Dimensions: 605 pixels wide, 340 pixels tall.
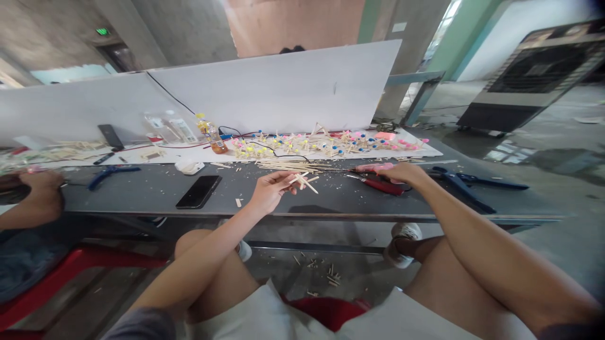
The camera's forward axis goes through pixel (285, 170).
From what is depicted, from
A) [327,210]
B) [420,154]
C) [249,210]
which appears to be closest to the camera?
[249,210]

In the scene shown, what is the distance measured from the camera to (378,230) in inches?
40.20

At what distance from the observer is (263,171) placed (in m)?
0.554

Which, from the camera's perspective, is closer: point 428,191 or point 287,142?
point 428,191

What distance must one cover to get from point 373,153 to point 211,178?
617mm

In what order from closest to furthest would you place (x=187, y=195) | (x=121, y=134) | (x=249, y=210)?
(x=249, y=210) < (x=187, y=195) < (x=121, y=134)

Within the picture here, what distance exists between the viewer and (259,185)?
0.313 metres

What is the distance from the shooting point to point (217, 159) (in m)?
0.666

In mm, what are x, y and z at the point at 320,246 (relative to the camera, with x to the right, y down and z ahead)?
(177, 509, 755)

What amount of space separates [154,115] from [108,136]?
21.02 inches

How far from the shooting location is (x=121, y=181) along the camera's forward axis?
0.621 metres

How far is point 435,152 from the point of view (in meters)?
0.544

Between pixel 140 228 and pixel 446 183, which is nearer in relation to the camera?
pixel 446 183

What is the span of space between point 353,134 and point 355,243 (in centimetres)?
87.4

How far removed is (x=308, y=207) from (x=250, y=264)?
33.61 inches

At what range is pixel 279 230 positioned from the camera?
3.470 ft

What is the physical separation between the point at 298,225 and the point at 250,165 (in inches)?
29.76

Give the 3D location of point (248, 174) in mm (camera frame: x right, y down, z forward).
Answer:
(-134, 23, 547)

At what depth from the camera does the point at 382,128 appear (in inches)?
28.53

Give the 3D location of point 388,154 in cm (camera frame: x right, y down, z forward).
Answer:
(39.1, -7.9, 56.9)

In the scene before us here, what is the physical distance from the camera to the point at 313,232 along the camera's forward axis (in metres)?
1.017

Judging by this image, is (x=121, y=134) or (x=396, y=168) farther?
(x=121, y=134)

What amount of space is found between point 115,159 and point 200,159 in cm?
56.8
